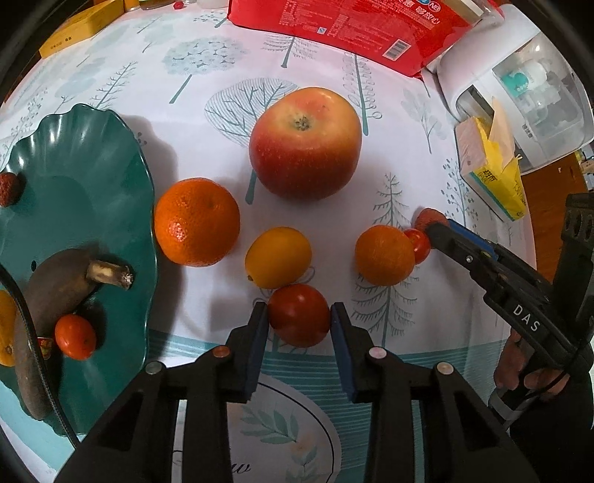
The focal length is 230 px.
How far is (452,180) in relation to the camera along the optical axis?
0.210 metres

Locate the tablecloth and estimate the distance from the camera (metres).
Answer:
[208, 123], 0.140 metres

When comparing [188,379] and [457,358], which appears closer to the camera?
[188,379]

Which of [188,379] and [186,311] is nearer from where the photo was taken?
[188,379]

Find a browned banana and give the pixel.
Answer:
(56, 286)

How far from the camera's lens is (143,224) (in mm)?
98

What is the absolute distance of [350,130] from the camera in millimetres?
103

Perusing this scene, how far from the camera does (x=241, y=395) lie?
0.064 m

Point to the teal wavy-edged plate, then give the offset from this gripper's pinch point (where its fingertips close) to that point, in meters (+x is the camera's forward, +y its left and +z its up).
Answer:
[111, 149], offset (-0.032, 0.117, 0.100)

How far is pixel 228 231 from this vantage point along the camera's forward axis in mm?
105

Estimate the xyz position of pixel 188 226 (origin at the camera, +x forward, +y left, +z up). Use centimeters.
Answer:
(9.2, 4.7, 1.1)

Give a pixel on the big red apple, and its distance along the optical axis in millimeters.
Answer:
[305,143], 101 millimeters

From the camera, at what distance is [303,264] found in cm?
11.8

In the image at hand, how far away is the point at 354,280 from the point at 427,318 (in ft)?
0.272

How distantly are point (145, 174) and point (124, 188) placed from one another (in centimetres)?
1.9

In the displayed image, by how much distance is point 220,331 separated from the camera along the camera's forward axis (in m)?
0.122

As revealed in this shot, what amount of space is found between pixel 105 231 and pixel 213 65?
17.3 cm

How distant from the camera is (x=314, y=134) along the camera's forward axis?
0.328 ft

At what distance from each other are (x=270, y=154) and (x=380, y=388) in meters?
0.112

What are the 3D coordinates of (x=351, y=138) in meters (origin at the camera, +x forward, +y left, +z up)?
(0.104, -0.028, 0.058)

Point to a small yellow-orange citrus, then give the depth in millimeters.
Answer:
[277,257], 112 millimeters

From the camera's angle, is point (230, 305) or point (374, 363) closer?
point (374, 363)

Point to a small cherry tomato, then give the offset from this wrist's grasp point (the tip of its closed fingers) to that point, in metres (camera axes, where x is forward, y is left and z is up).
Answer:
(418, 245), offset (0.014, -0.087, 0.039)
